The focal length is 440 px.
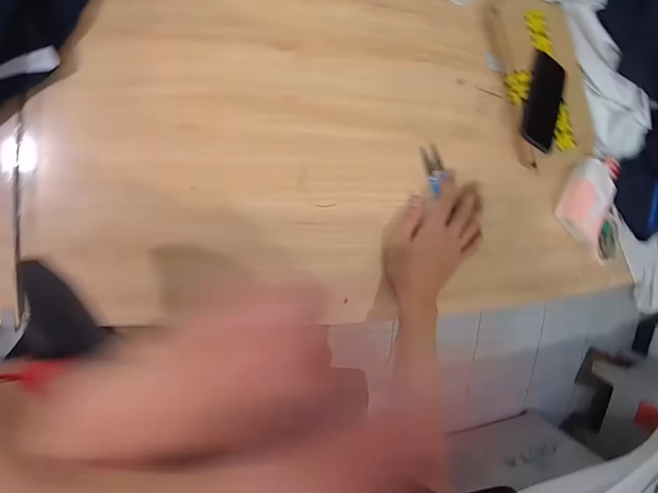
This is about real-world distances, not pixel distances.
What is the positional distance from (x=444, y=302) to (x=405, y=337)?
0.399ft

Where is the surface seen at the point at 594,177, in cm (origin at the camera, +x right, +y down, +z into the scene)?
(46.1, -10.1, 63.6)

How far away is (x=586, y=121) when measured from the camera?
653mm

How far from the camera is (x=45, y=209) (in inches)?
17.16

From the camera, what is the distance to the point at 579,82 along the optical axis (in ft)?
2.094

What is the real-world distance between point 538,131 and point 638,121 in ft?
0.794

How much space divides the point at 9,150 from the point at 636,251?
111.6cm

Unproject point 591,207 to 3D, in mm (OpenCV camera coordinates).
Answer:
(461, -51, 654)

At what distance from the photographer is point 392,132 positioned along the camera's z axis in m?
0.566

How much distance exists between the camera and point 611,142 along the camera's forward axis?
66.6 cm

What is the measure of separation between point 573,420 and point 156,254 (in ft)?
7.656

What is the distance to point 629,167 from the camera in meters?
0.685

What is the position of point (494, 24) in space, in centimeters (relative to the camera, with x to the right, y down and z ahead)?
(27.0, -32.7, 57.1)

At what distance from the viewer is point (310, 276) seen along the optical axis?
1.778 ft

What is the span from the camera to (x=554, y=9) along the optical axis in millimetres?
610

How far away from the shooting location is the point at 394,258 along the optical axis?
0.581 meters
